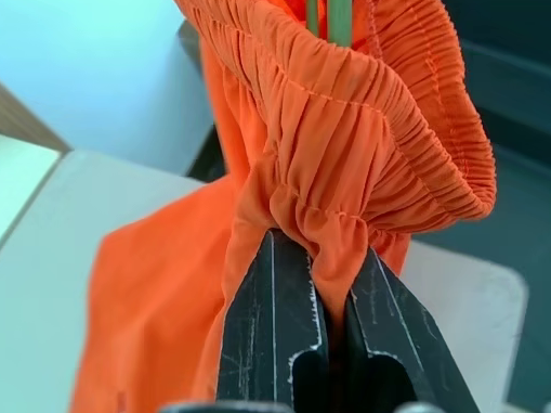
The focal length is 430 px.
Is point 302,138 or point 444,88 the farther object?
point 444,88

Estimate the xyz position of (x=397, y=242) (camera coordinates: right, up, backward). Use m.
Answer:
(0.027, -0.008, -0.095)

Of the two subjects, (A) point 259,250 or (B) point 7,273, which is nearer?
(A) point 259,250

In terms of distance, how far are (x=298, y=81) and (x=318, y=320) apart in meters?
0.036

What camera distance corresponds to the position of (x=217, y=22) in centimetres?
8.2

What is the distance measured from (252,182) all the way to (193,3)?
0.038 meters

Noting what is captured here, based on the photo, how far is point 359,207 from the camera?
7.4 cm

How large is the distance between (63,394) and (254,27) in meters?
0.333

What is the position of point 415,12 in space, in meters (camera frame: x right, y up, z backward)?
(0.032, 0.045, -0.099)

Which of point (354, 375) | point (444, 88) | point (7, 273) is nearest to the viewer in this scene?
point (354, 375)

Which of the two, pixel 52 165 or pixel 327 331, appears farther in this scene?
pixel 52 165

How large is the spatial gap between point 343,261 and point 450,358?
0.068ft

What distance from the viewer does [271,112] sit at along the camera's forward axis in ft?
0.243

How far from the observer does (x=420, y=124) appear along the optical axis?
0.235 feet

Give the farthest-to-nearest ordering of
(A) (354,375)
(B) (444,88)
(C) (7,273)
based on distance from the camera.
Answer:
(C) (7,273), (B) (444,88), (A) (354,375)

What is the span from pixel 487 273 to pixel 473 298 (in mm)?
21

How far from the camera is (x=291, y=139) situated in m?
0.069

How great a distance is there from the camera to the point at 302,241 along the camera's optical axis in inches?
2.87

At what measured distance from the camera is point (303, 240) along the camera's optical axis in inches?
2.87

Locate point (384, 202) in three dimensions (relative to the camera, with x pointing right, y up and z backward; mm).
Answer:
(21, 1, -82)

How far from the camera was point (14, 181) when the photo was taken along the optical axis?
455 mm

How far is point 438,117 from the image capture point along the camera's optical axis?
3.94 inches
